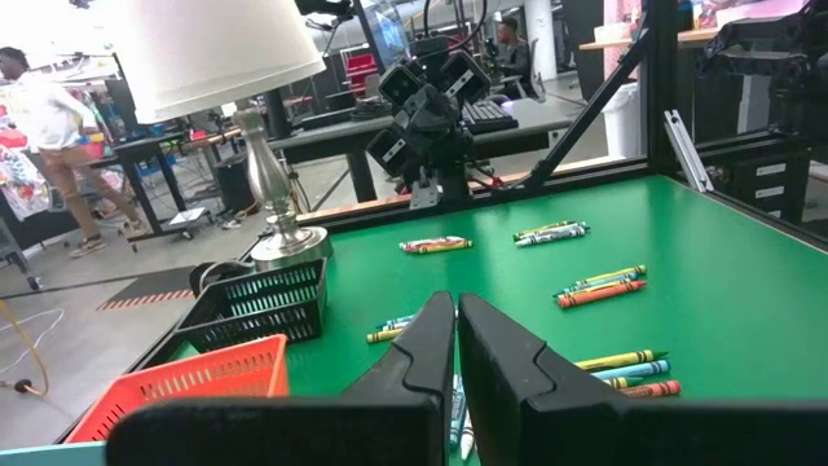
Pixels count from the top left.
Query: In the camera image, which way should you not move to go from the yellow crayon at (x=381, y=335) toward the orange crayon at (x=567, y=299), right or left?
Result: left
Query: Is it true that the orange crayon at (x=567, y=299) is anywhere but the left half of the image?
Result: yes
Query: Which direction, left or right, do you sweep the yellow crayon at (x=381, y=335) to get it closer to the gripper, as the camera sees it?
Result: right
